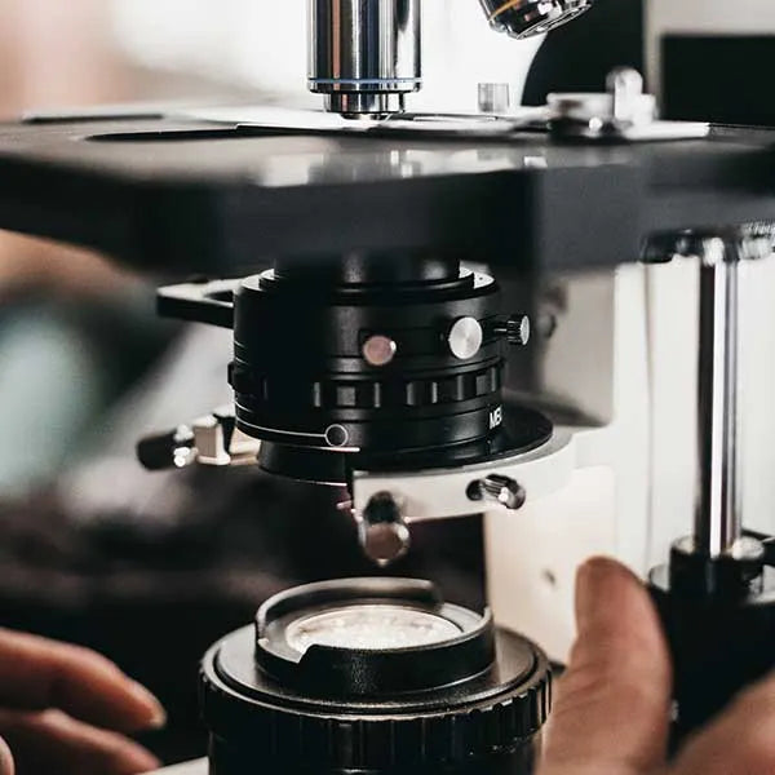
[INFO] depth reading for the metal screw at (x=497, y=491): 47.2 cm
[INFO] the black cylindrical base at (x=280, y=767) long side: 6.5 cm
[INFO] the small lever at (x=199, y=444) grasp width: 1.0 cm
